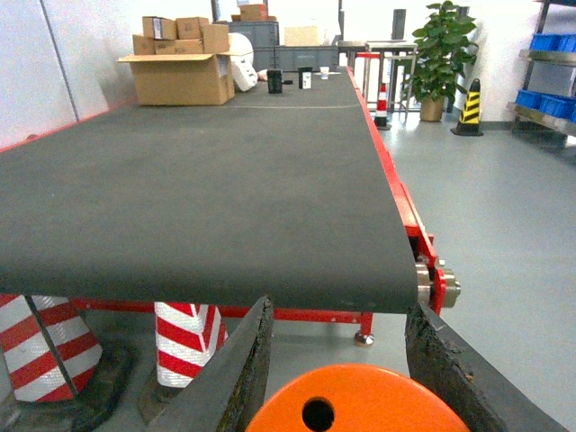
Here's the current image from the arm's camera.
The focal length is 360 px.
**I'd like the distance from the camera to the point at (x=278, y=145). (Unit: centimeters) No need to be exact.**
119 cm

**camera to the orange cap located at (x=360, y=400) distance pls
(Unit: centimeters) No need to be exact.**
6 cm

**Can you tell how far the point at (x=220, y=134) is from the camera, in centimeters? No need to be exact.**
133 cm

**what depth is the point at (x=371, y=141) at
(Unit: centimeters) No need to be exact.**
120 cm

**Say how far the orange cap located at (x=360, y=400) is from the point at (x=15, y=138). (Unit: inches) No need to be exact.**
65 in

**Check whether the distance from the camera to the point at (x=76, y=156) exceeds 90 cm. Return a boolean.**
true

